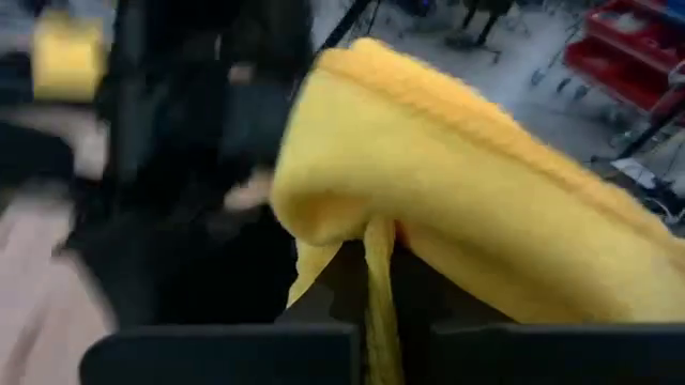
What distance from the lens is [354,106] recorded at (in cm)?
8.1

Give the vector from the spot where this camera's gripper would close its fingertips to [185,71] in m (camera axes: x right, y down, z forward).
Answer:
(-0.071, -0.066, 0.025)

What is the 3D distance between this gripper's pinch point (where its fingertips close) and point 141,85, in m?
0.105

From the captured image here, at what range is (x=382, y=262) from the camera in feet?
0.260

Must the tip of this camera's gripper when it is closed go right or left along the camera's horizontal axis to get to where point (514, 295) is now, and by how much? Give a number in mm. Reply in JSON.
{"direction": "right", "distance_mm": 30}

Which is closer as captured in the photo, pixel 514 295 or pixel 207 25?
pixel 514 295

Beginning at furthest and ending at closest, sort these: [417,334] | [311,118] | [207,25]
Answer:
[207,25], [311,118], [417,334]

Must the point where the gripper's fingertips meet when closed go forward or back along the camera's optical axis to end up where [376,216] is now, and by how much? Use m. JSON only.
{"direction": "back", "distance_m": 0.027}

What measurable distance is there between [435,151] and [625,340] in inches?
1.91

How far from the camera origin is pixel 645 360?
3.5 cm

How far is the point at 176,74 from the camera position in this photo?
13.2 centimetres

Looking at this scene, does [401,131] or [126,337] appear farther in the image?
[401,131]

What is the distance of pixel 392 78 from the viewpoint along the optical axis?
0.258 feet

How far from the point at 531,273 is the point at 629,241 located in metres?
0.024

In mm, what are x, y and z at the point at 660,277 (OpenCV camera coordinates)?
(73, 19, 78)

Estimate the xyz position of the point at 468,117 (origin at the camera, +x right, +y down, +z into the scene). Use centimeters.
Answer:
(2.8, -1.7, 7.6)

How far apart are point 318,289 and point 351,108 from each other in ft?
0.136

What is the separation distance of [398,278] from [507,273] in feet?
0.083

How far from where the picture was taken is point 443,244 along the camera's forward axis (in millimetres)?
80

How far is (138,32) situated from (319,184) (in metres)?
0.097

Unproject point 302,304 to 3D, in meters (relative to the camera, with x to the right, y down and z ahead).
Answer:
(-0.007, 0.020, 0.063)

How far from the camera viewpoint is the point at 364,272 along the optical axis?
0.257 feet

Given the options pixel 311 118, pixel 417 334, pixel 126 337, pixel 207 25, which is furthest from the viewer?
pixel 207 25

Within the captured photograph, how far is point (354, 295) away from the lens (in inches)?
2.60

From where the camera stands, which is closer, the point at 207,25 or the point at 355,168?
the point at 355,168

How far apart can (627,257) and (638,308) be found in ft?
0.037

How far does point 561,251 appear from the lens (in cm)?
7.4
